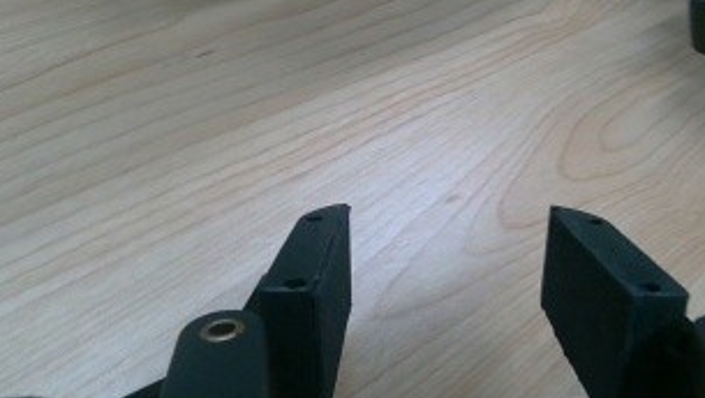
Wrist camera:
The Euclidean distance from the surface at (655, 52) to the surface at (290, 126) measures 150 millimetres.
Looking at the surface at (77, 65) and the surface at (655, 52), what sits nearer the lens is the surface at (77, 65).
The distance between the lens and the surface at (72, 3) is 185 millimetres.
The distance separating the surface at (72, 3) and the surface at (616, 116) is roughly 193 millimetres.
